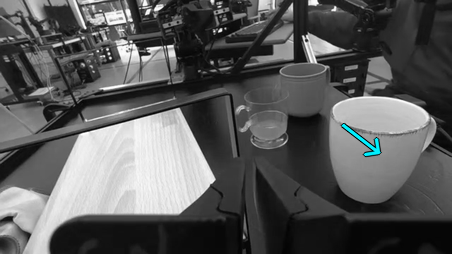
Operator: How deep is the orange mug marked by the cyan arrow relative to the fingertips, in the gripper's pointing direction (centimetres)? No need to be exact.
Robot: 10 cm
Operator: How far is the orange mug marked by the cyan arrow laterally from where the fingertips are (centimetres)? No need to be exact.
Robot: 13 cm right
